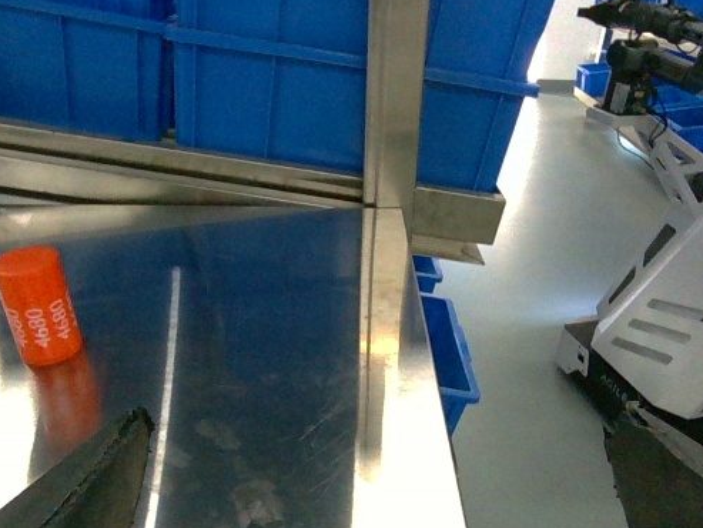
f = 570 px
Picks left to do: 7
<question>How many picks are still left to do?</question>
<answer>There are 7 picks left to do.</answer>
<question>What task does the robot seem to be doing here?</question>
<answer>It seems to be getting ready to pick up the orange-red cylinder.</answer>
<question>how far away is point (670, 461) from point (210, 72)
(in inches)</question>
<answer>29.4 in</answer>
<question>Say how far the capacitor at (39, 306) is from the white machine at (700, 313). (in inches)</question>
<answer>51.5 in</answer>
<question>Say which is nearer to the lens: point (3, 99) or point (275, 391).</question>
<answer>point (275, 391)</answer>
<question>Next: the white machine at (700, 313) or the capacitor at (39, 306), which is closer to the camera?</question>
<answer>the capacitor</answer>
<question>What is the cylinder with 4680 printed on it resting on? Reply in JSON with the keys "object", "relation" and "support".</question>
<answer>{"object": "cylinder marked 4680", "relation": "on", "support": "shiny metal surface"}</answer>
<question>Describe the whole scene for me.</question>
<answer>A shiny metal work surface fills the lower left, with an orange-red cylinder marked 4680 standing near its left edge. Large blue bins stand behind a metal frame at the back, and smaller blue bins are down beside the surface. On the right is a white machine with vent slots on a grey floor, with dark mechanical parts and cables above it, and dark gripper fingers show at the bottom corners.</answer>
